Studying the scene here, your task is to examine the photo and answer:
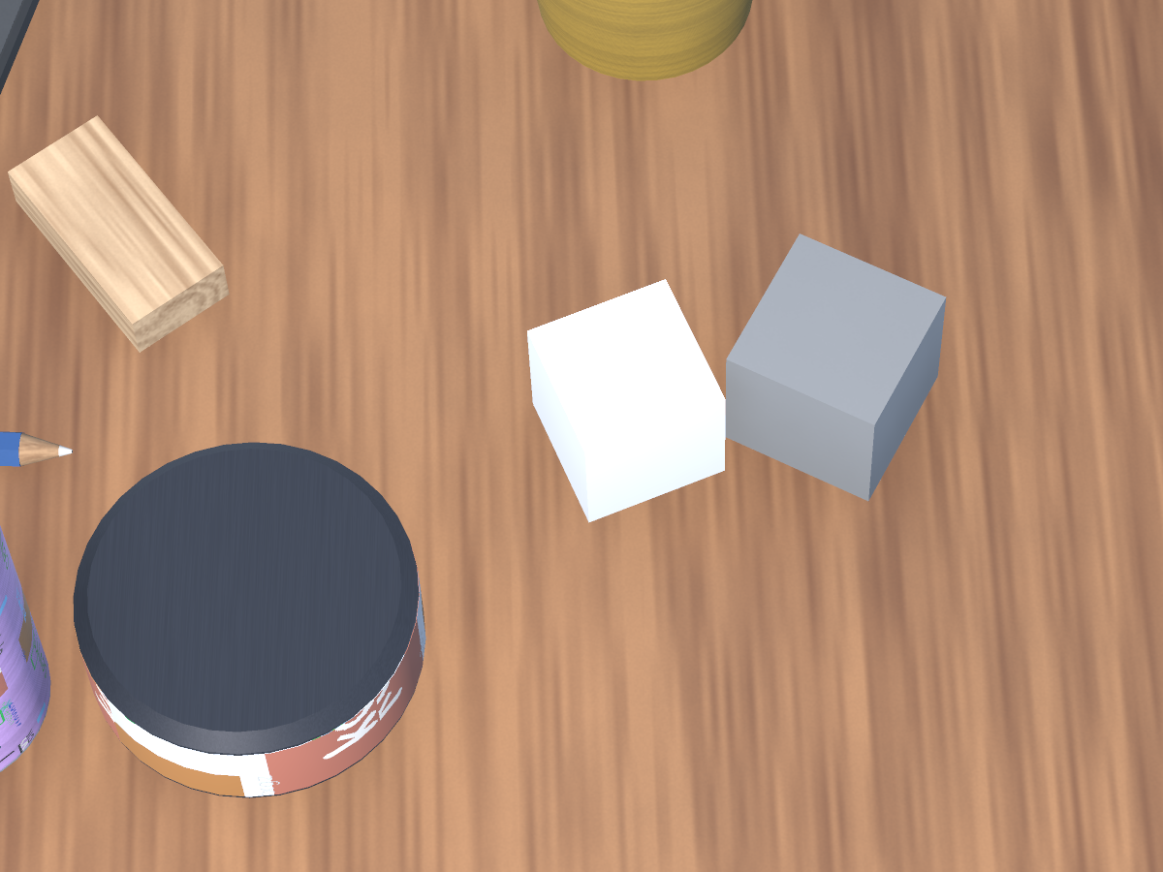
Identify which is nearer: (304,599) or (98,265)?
(304,599)

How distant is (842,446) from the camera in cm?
99.5

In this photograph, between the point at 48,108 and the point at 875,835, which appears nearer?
the point at 875,835

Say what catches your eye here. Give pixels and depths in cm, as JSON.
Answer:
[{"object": "can", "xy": [250, 619], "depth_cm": 96.4}, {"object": "block", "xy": [118, 233], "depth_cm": 104.0}]

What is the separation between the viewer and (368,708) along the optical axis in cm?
96.0

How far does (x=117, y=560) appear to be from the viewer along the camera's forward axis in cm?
97.2

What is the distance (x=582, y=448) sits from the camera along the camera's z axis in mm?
980

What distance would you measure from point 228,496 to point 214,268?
80mm

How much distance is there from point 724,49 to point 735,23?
11mm

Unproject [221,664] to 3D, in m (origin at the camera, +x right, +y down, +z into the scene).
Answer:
(-0.087, 0.055, 0.958)

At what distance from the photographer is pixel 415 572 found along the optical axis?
0.972 metres

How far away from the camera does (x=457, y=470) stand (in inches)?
40.20

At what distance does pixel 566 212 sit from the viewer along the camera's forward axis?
1.057m

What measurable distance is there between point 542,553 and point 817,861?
0.109 meters

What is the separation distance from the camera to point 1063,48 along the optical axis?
107.7 cm

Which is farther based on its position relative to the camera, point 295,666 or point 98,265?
point 98,265

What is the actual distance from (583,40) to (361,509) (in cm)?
16.1

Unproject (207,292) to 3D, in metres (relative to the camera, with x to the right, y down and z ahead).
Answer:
(-0.098, -0.038, 1.040)
